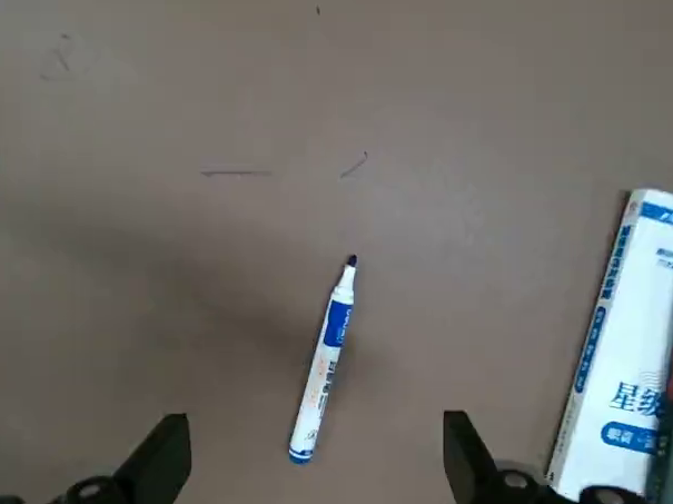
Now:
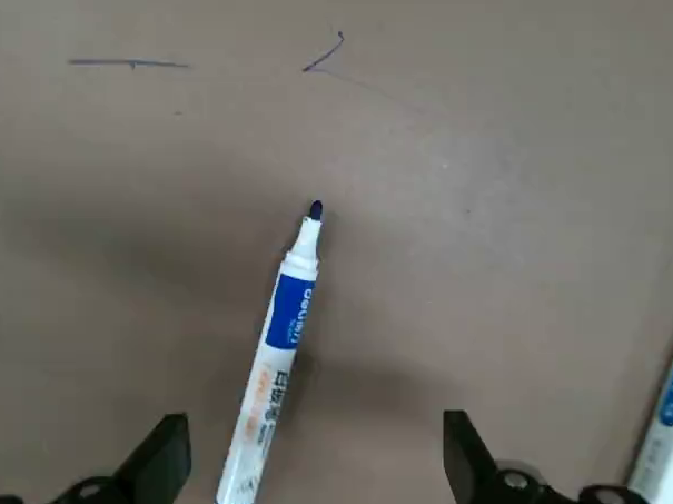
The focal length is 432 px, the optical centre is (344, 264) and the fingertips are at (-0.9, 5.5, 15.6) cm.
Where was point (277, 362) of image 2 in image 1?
[329, 355]
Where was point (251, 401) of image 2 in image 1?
[314, 379]
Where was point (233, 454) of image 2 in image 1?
[301, 415]
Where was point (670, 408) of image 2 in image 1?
[580, 381]
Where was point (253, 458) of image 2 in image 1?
[314, 417]
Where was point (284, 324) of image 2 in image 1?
[334, 331]
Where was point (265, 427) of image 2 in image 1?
[322, 397]
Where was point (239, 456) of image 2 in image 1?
[305, 416]
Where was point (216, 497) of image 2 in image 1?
[290, 444]
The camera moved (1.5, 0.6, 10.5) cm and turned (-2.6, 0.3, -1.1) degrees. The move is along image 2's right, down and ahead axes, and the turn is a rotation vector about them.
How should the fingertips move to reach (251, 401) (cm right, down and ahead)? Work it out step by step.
Same point in image 1: (314, 379)
Lens distortion: small
Corrected for the turn = (314, 379) rotated by (2.6, -0.3, 1.1) degrees = (310, 358)
Disparity in x = 310 - 251 = 59 px
Pixels from centre = 310 - 344 = -34 px
Depth = (focal length × move right - pixels from centre × move ahead) / disparity = (432 × 1.5 - (-34) × 10.5) / 59 = (648 - (-357)) / 59 = 1005 / 59 = 17.0 cm
Right of the camera = (x - centre x) × depth / focal length = (251 - 344) × 17.0 / 432 = -3.7 cm
Down from the camera = (y - centre y) × depth / focal length = (401 - 264) × 17.0 / 432 = 5.4 cm
Offset = (right, down, depth) - fingertips = (-3.7, 5.4, 17.0) - (-0.9, 5.5, 15.6) = (-2.8, -0.1, 1.4) cm
Is that point where the fingertips would close? maybe
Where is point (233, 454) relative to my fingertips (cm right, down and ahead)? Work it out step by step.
Same point in image 1: (301, 415)
Lens distortion: small
Corrected for the turn = (301, 415) rotated by (2.6, -0.3, 1.1) degrees = (297, 393)
Disparity in x = 297 - 233 = 64 px
Pixels from centre = 297 - 344 = -47 px
Depth = (focal length × move right - pixels from centre × move ahead) / disparity = (432 × 1.5 - (-47) × 10.5) / 64 = (648 - (-493.5)) / 64 = 1141.5 / 64 = 17.8 cm
Right of the camera = (x - centre x) × depth / focal length = (233 - 344) × 17.8 / 432 = -4.6 cm
Down from the camera = (y - centre y) × depth / focal length = (454 - 264) × 17.8 / 432 = 7.8 cm
Offset = (right, down, depth) - fingertips = (-4.6, 7.8, 17.8) - (-0.9, 5.5, 15.6) = (-3.7, 2.3, 2.2) cm
Is that point where the fingertips would close? no
